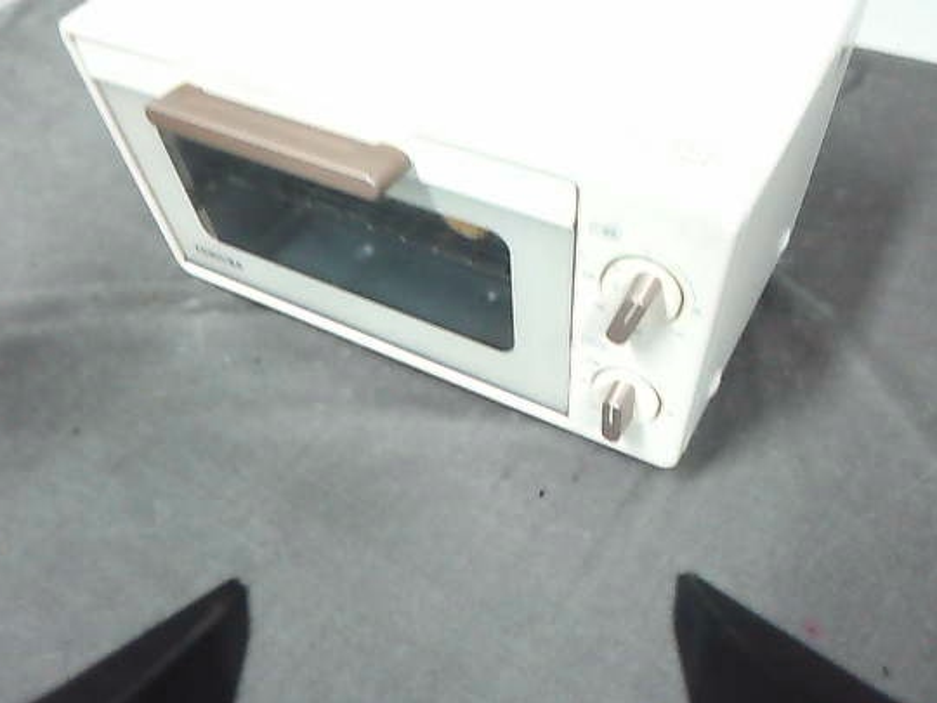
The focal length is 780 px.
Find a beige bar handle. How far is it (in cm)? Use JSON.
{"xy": [361, 169], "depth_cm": 34.4}
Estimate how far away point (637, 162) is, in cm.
30.8
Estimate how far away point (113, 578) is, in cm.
45.1
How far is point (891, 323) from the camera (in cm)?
50.7
